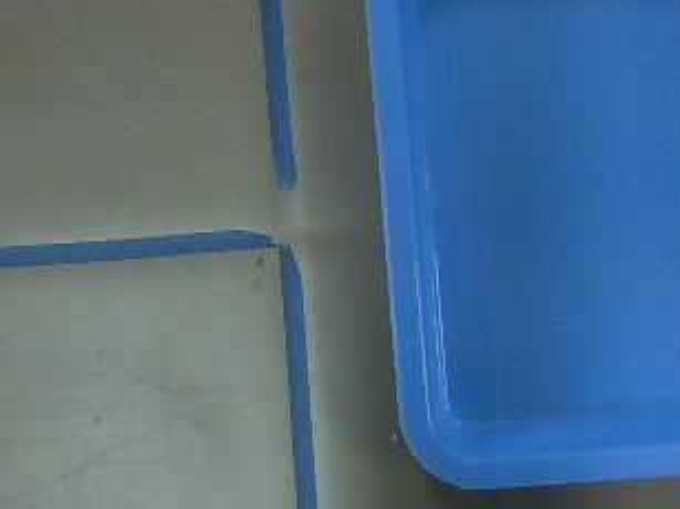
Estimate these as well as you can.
1. please estimate depth for the spot at x=357, y=434
Use centimeters. Reply in plain English.
That's 50.4 cm.
2. Quick sanity check: the spot at x=173, y=366 more than 30 cm out from the camera? (Y/N)
Y.
3. Determine the distance from the spot at x=639, y=359 to the spot at x=87, y=275. Use centimeters. Reply in plain English.
Roughly 26.8 cm.
4. Please report the distance between the lens and the spot at x=375, y=147. Use centimeters. Reply in plain English.
Somewhere near 49.0 cm.
5. Estimate the camera's range to the spot at x=639, y=359. Use centimeters. Reply in plain English.
Its depth is about 49.8 cm.
6. If I drew a straight line from the spot at x=528, y=29 to the spot at x=173, y=366, how long would it be? Use centimeters. Reply in plain English.
~23.1 cm
7. How far from the spot at x=375, y=147 is the spot at x=357, y=434? Use centimeters. Reply in plain English.
The distance is about 14.0 cm.
8. Estimate how far from the lens the spot at x=76, y=5 is. Use centimeters. Reply in plain English.
About 48.5 cm.
